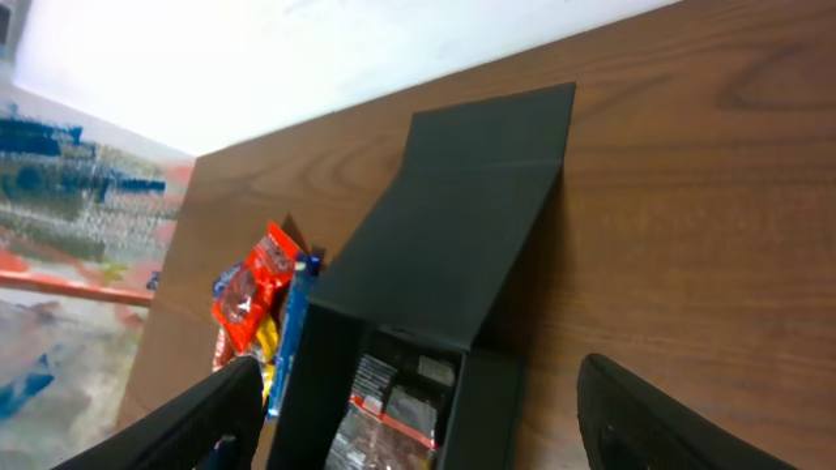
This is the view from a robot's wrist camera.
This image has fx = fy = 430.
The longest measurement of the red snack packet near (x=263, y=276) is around 0.158 metres.
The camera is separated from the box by 0.353 metres.
